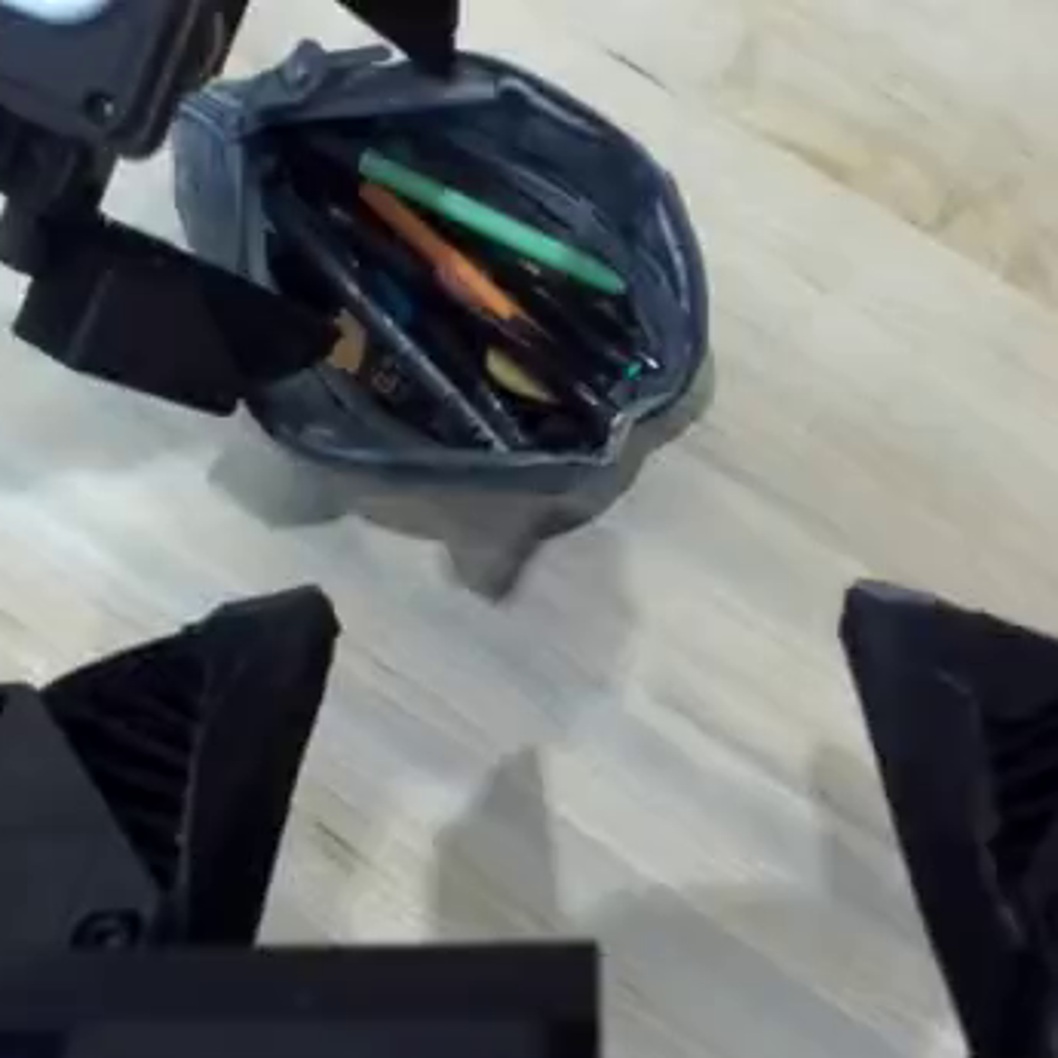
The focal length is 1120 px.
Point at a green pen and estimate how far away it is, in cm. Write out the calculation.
Location: (492, 219)
Edges: (357, 156), (623, 289)
Size in the image = √((623 - 357)² + (289 - 156)²) = 297 px
Actual size ≈ 11.2 cm
Distance from the camera = focal length × actual size / size in the image = 1120 × 11.2 / 297 = 42.2 cm
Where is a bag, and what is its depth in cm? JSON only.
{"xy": [642, 292], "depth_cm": 41.2}
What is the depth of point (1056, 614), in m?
0.43
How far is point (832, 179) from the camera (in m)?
0.48
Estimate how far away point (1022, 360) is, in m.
0.46
